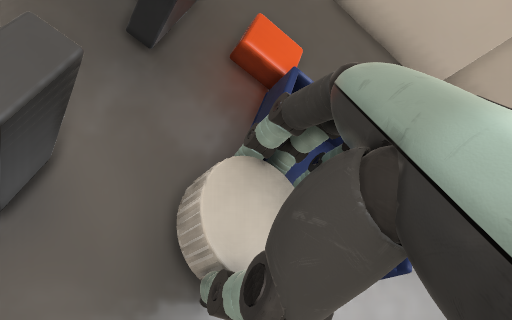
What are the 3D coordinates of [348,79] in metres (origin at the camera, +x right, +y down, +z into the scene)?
(0.028, -0.025, 0.108)

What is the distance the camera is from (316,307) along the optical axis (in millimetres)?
88

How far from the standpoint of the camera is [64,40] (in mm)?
110

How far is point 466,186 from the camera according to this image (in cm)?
5.6

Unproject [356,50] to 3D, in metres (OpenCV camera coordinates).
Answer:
(0.119, -0.130, 0.418)

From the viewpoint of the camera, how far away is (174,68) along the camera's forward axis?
0.791ft

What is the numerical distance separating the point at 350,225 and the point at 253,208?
0.098m

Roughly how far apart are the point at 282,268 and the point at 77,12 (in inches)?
8.23

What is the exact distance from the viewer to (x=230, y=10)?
308 millimetres

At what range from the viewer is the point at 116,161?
0.618ft

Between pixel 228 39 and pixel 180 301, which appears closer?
pixel 180 301

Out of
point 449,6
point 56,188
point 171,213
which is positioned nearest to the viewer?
point 56,188

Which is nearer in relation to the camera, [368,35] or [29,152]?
[29,152]

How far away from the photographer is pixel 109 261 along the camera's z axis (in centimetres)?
16.5

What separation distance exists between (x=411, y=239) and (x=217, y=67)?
227mm

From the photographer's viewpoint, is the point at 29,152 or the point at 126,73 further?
the point at 126,73

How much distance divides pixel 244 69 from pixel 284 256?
21.6cm

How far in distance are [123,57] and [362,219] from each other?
0.196 metres

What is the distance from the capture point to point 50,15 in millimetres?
205

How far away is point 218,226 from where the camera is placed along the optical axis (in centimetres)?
15.4

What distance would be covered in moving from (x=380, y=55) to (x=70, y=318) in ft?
1.425

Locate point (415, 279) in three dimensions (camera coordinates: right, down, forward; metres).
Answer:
(0.131, 0.098, 0.290)

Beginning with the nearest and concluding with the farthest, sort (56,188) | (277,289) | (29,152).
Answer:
(277,289) < (29,152) < (56,188)
